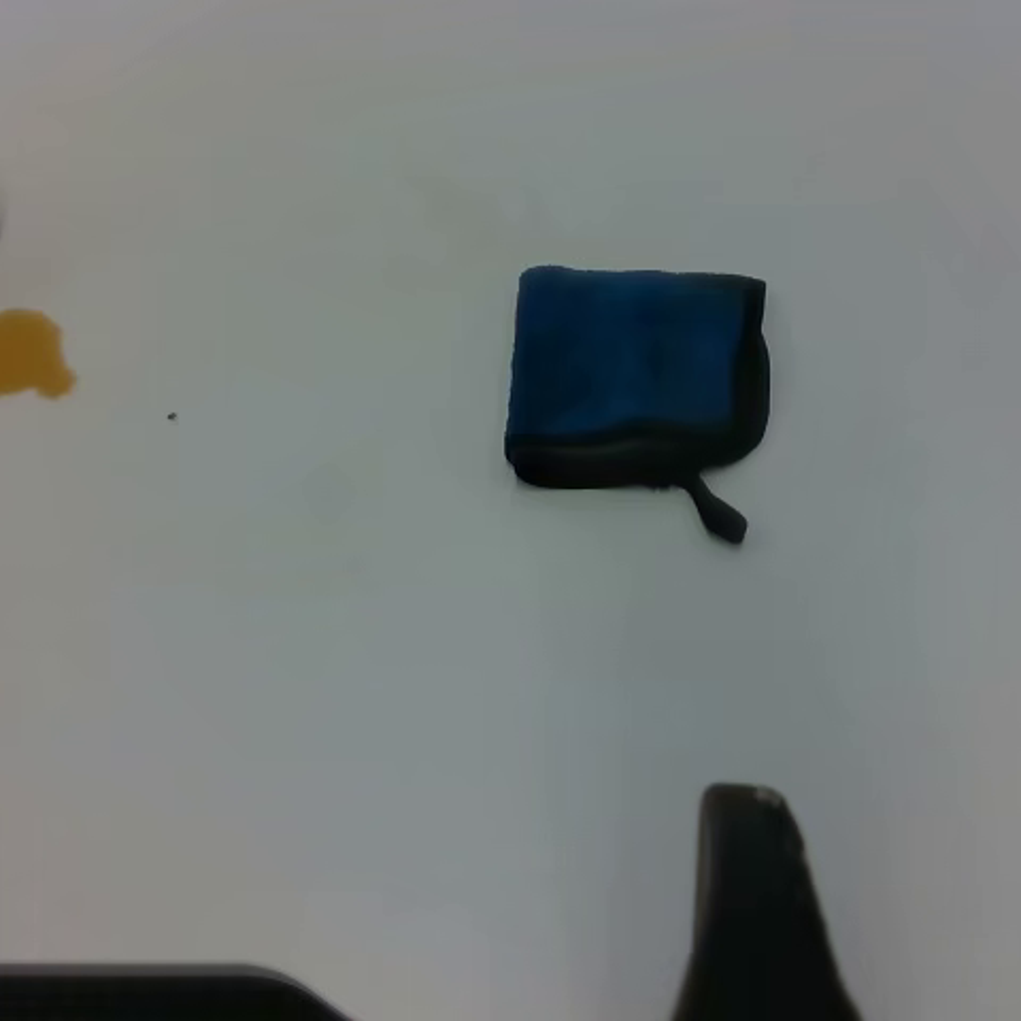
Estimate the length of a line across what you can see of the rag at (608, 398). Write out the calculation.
Real size ≈ 11.4 cm
Edge pixels: (508, 390), (769, 412)
Size in the image = √((769 - 508)² + (412 - 390)²) = 262 px
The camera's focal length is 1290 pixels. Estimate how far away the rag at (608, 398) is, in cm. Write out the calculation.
Distance from the camera = focal length × real size / size in the image = 1290 × 11.4 / 262 = 56.1 cm
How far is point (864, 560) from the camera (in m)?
0.537
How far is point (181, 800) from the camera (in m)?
0.497
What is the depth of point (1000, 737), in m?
0.495
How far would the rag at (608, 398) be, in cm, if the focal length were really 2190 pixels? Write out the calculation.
Distance from the camera = focal length × real size / size in the image = 2190 × 11.4 / 262 = 95.3 cm
